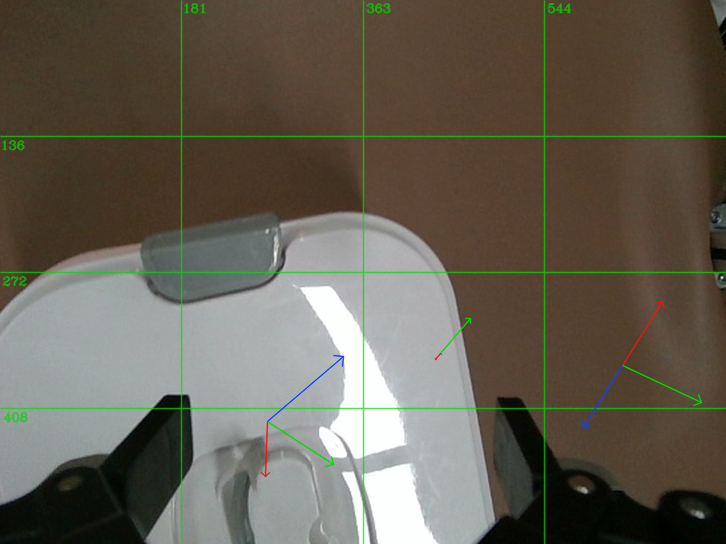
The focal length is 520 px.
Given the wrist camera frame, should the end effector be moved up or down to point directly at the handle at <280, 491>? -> down
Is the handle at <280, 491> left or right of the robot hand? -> left
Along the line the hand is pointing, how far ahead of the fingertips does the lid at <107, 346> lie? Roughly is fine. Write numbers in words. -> eight centimetres
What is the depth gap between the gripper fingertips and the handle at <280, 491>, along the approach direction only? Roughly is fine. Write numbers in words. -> nine centimetres
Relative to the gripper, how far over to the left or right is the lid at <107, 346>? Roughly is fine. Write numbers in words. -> twelve centimetres to the left
